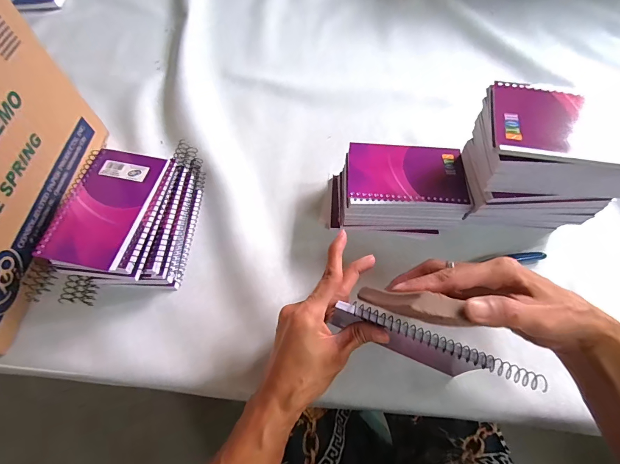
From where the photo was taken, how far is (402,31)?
1.882 ft

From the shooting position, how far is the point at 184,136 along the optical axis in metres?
0.462

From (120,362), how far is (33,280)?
0.371ft

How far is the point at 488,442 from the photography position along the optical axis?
1.532 feet

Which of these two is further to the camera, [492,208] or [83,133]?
[83,133]

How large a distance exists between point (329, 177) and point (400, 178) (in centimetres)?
10.4

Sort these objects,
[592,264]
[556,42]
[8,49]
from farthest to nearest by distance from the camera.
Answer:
[556,42], [592,264], [8,49]

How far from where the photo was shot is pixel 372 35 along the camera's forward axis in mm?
573

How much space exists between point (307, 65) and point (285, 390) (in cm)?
48.6

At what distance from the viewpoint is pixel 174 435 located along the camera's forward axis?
1063 mm

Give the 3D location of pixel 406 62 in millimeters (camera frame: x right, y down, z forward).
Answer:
(160, -281, 545)

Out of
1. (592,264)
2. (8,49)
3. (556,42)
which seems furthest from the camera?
(556,42)

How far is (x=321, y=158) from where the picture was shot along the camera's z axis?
456mm

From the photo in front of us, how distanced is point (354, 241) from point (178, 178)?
217mm

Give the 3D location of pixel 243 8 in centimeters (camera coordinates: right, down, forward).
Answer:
(-12.5, -41.8, 61.5)

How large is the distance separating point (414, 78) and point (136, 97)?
0.440 m

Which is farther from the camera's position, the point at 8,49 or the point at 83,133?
the point at 83,133

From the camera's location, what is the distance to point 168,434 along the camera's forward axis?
1.061 m

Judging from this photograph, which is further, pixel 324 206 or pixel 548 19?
pixel 548 19

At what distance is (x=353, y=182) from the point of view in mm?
366

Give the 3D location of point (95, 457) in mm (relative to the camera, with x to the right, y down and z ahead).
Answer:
(-667, 702, 1027)

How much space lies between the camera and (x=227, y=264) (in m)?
0.377

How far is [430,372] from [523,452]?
0.390 meters
